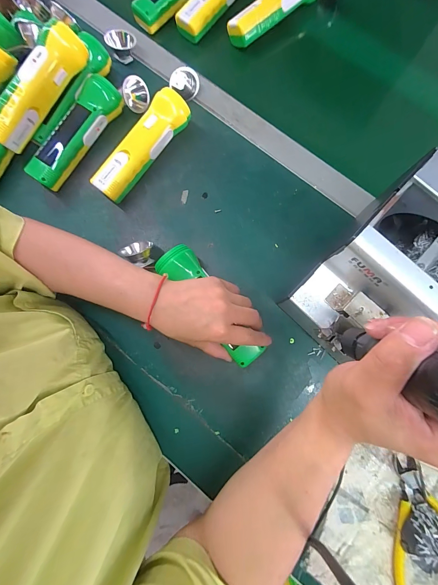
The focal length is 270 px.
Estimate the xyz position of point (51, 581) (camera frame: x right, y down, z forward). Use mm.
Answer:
(-97, 167, 172)

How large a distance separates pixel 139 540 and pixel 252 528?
0.099 meters

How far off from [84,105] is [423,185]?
0.419 meters

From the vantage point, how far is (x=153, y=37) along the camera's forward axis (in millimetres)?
421

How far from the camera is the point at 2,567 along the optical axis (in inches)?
6.50

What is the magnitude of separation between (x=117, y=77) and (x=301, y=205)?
0.353 m

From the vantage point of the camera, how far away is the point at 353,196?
1.181ft

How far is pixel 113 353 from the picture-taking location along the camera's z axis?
14.15 inches

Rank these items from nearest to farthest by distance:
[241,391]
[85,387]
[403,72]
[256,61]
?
1. [85,387]
2. [241,391]
3. [256,61]
4. [403,72]

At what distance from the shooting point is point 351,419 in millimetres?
167

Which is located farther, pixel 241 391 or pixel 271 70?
pixel 271 70

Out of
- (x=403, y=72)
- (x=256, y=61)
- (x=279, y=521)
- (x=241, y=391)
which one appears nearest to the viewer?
(x=279, y=521)

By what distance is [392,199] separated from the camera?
22.3 centimetres

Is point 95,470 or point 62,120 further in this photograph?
point 62,120

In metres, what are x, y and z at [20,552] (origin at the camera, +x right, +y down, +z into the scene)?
(-0.115, 0.151, 0.173)

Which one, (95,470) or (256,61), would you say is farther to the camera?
(256,61)

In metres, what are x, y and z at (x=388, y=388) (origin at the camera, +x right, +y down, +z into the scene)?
(0.090, 0.050, 0.142)

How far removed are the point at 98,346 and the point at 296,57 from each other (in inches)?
24.21

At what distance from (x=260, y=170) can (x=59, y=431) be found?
1.222ft

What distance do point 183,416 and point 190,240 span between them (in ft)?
0.740

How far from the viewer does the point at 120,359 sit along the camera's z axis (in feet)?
1.179

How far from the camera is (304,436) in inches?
8.32

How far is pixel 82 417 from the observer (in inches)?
9.93
